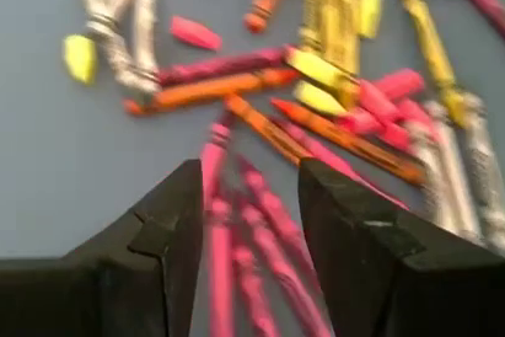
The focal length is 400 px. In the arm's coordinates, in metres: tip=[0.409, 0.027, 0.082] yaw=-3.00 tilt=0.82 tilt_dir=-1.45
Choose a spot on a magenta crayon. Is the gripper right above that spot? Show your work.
Magenta crayon: pixel (263, 59)
Where the gripper would land: (230, 234)
Offset right in the picture ≈ 0.020 m
Offset up in the picture ≈ 0.090 m
Picture right, in the arm's axes = (cos(yaw), sin(yaw)) = (cos(-3.00), sin(-3.00)) = (-0.990, -0.141)
Picture up, in the arm's axes = (-sin(yaw), cos(yaw)) = (0.141, -0.990)
Move = offset right × picture right + offset up × picture up = 0.020 × (-0.990, -0.141) + 0.090 × (0.141, -0.990) = (-0.007, -0.092) m
Target = tip + move = (0.409, 0.027) + (-0.007, -0.092) = (0.402, -0.065) m
Length of the move = √((-0.007)² + (-0.092)²) = 0.092 m
Lined up (within 0.02 m)? 0.092 ≥ 0.02, so no
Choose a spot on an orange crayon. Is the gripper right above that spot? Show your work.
Orange crayon: pixel (397, 165)
Where the gripper would land: (230, 234)
Offset right in the picture ≈ 0.082 m
Offset up in the picture ≈ 0.033 m
Picture right, in the arm's axes = (cos(yaw), sin(yaw)) = (cos(-3.00), sin(-3.00)) = (-0.990, -0.141)
Picture up, in the arm's axes = (-sin(yaw), cos(yaw)) = (0.141, -0.990)
Move = offset right × picture right + offset up × picture up = 0.082 × (-0.990, -0.141) + 0.033 × (0.141, -0.990) = (-0.077, -0.044) m
Target = tip + move = (0.409, 0.027) + (-0.077, -0.044) = (0.332, -0.017) m
Length of the move = √((-0.077)² + (-0.044)²) = 0.089 m
Lined up (within 0.02 m)? 0.089 ≥ 0.02, so no
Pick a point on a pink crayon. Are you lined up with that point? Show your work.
Pink crayon: pixel (489, 6)
Where the gripper would land: (230, 234)
Offset right in the picture ≈ 0.158 m
Offset up in the picture ≈ 0.132 m
Picture right, in the arm's axes = (cos(yaw), sin(yaw)) = (cos(-3.00), sin(-3.00)) = (-0.990, -0.141)
Picture up, in the arm's axes = (-sin(yaw), cos(yaw)) = (0.141, -0.990)
Move = offset right × picture right + offset up × picture up = 0.158 × (-0.990, -0.141) + 0.132 × (0.141, -0.990) = (-0.138, -0.153) m
Target = tip + move = (0.409, 0.027) + (-0.138, -0.153) = (0.271, -0.126) m
Length of the move = √((-0.138)² + (-0.153)²) = 0.206 m
Lined up (within 0.02 m)? 0.206 ≥ 0.02, so no
